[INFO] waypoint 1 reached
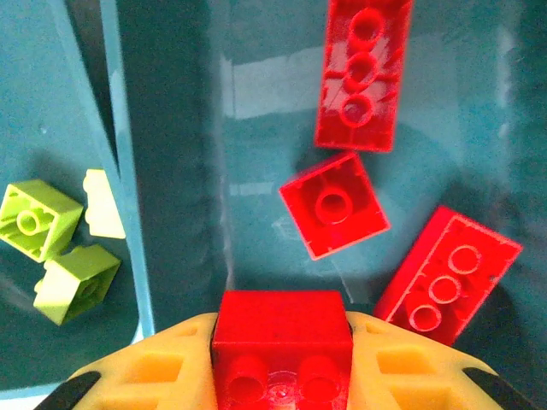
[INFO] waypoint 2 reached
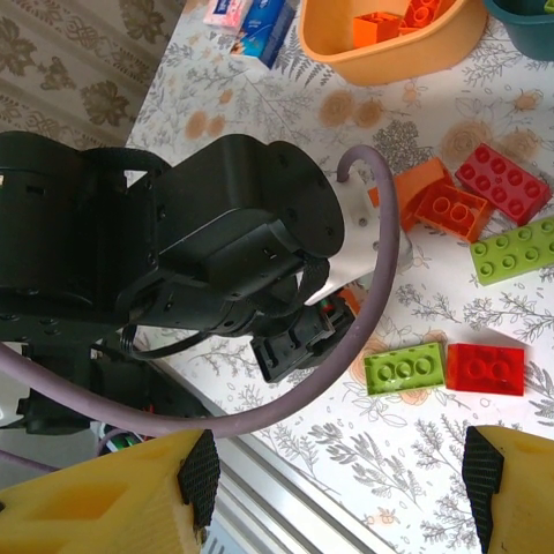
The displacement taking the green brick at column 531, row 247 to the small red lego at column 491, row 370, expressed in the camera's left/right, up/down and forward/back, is 1.2 inches left, 3.3 inches down and 0.3 inches back.
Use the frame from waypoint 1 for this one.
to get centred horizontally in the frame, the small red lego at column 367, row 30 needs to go left.
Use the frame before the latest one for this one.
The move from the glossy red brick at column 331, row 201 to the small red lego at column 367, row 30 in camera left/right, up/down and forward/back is 0.6 inches right, 2.7 inches up and 0.0 inches forward.
